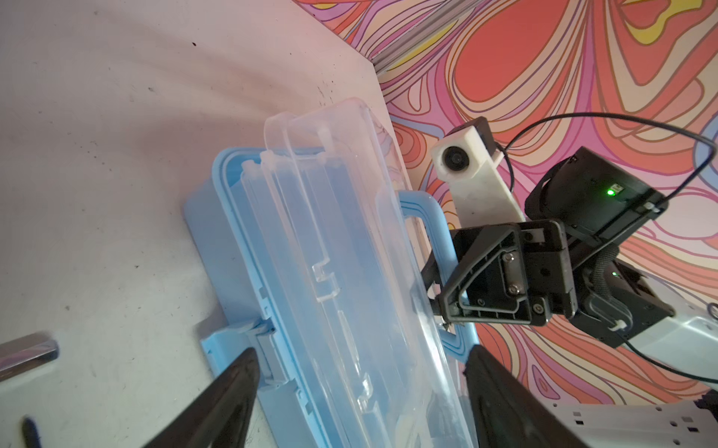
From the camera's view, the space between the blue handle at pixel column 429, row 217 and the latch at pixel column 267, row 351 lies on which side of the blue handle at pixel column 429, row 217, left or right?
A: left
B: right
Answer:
A
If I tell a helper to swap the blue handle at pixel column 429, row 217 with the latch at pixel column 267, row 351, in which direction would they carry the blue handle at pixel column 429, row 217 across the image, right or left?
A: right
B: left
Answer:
B
